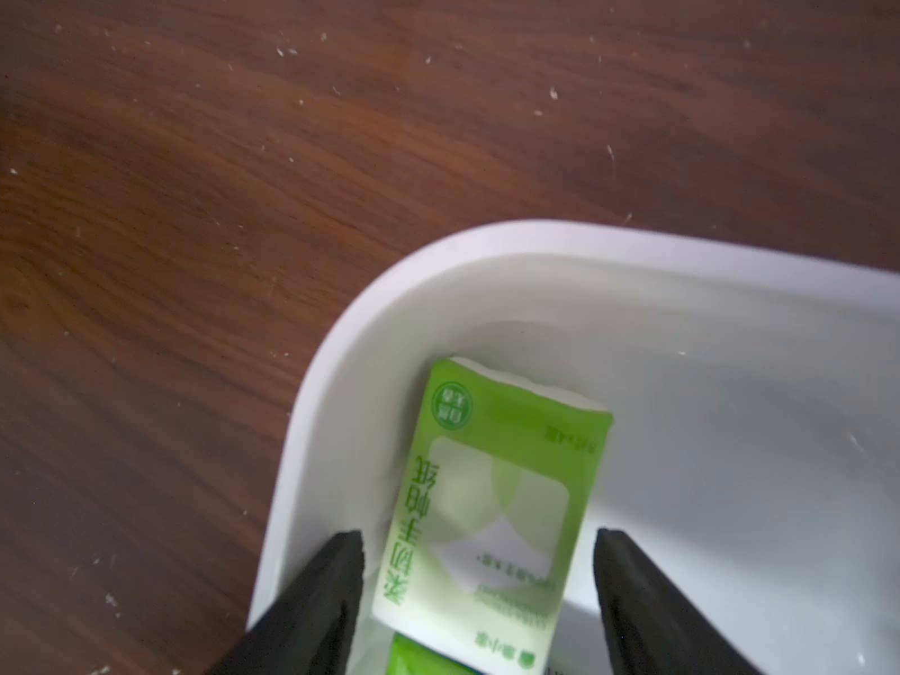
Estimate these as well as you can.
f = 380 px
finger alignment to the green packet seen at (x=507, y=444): Right: 0.9 cm and up: 1.9 cm.
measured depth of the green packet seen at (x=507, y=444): 10.1 cm.
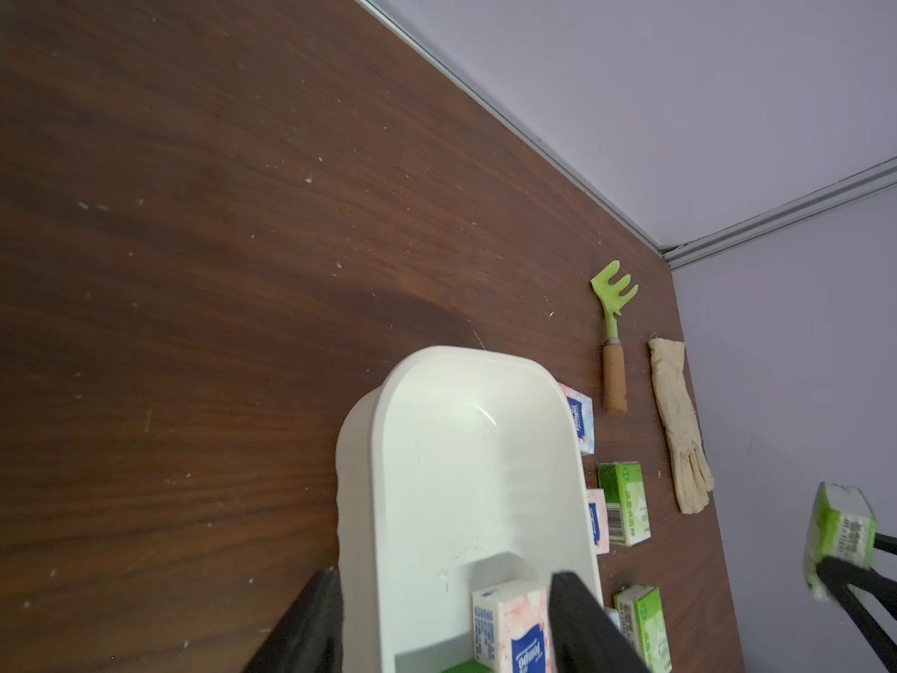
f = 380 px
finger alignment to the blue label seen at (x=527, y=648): Right: 4.6 cm and down: 16.9 cm.
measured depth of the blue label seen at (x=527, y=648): 23.5 cm.
